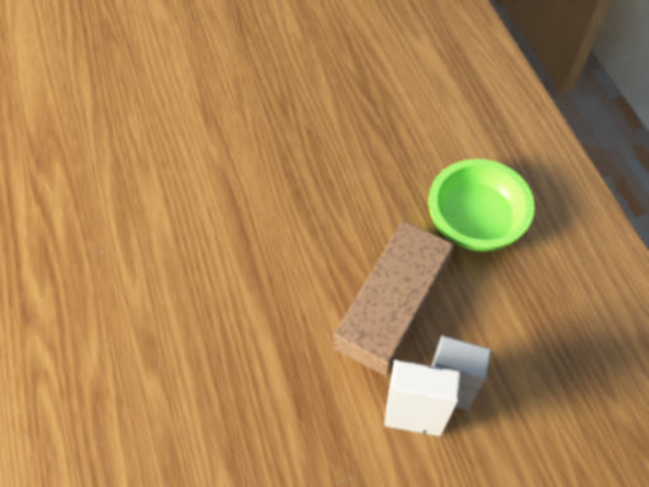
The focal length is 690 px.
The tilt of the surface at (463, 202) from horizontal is 0 deg.
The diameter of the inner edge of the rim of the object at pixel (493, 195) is 2.1 inches.
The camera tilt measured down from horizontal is 61 deg.
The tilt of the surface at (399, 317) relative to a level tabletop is 0 deg.
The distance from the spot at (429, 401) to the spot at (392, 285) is 3.3 inches.
